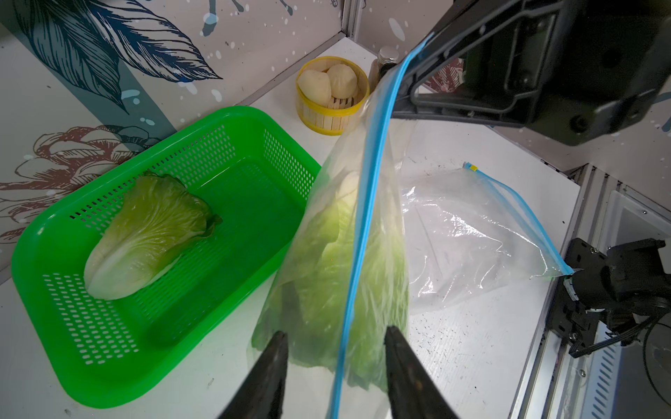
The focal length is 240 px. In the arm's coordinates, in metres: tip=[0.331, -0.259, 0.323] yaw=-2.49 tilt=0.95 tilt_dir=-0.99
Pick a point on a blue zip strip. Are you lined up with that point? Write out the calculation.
Blue zip strip: pixel (376, 137)
Going straight down, the gripper lands at: (315, 336)
Error right in the image ≈ 0.016 m
Error up in the image ≈ 0.074 m
Image right, in the arm's axes = (cos(yaw), sin(yaw)) = (cos(-2.49), sin(-2.49)) = (-0.795, -0.606)
Image up, in the arm's axes = (-sin(yaw), cos(yaw)) = (0.606, -0.795)
Move = error right * image right + error up * image up = 0.016 * (-0.795, -0.606) + 0.074 * (0.606, -0.795) = (0.032, -0.069) m
Target = tip + move = (0.331, -0.259) + (0.032, -0.069) = (0.363, -0.328) m
Length of the move = sqrt(0.032^2 + (-0.069)^2) = 0.076 m
Lined up (within 0.02 m)? 0.076 >= 0.02, so no
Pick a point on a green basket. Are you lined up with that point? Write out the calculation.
Green basket: pixel (115, 345)
Going straight down, the gripper lands at: (315, 336)
Error right in the image ≈ -0.258 m
Error up in the image ≈ -0.009 m
Image right, in the arm's axes = (cos(yaw), sin(yaw)) = (cos(-2.49), sin(-2.49)) = (-0.795, -0.606)
Image up, in the arm's axes = (-sin(yaw), cos(yaw)) = (0.606, -0.795)
Move = error right * image right + error up * image up = -0.258 * (-0.795, -0.606) + (-0.009) * (0.606, -0.795) = (0.200, 0.164) m
Target = tip + move = (0.331, -0.259) + (0.200, 0.164) = (0.531, -0.095) m
Length of the move = sqrt(0.200^2 + 0.164^2) = 0.259 m
Lined up (within 0.02 m)? 0.259 >= 0.02, so no
